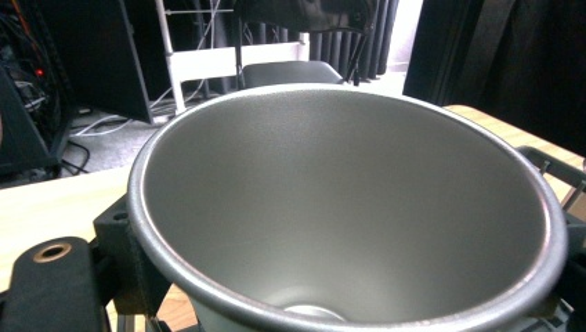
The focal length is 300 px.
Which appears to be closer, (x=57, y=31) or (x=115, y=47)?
(x=115, y=47)

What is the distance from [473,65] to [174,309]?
57.29 inches

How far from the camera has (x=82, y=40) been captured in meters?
1.389

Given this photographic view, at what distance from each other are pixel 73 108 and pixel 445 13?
1898mm

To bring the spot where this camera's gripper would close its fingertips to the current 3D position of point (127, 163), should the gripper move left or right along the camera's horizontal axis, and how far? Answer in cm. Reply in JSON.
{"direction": "left", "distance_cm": 78.5}

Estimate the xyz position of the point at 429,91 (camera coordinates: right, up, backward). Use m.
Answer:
(0.591, 0.323, -1.299)

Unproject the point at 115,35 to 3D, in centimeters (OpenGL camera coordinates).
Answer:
(-75.9, 56.0, -127.1)

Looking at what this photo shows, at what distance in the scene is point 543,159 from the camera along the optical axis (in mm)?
178

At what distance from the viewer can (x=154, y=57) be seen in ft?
5.724

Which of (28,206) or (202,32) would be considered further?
(202,32)

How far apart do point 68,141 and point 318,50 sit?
1565 mm

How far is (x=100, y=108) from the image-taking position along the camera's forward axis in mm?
1614

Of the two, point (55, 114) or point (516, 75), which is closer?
point (516, 75)

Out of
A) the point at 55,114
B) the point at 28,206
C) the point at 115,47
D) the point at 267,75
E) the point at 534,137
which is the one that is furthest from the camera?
the point at 55,114

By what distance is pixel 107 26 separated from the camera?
1268 mm

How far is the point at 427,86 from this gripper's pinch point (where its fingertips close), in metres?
1.359

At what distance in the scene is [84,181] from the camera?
12.44 inches

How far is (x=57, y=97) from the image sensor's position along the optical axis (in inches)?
57.47

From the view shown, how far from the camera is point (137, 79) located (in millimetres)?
1353

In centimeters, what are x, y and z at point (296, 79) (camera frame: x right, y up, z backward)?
(1.2, 31.3, -108.2)

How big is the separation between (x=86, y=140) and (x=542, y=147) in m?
1.842

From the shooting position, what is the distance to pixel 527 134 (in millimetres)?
424

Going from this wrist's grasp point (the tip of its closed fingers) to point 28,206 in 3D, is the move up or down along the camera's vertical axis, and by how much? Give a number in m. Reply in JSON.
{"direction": "down", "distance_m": 0.031}

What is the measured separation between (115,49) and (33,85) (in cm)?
40.6

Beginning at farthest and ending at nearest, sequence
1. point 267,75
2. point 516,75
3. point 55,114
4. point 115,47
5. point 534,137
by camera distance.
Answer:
point 55,114, point 115,47, point 516,75, point 267,75, point 534,137

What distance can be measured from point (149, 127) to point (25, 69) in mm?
581

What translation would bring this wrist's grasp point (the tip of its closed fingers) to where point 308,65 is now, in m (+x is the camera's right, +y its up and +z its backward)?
(0.055, 0.419, -1.113)
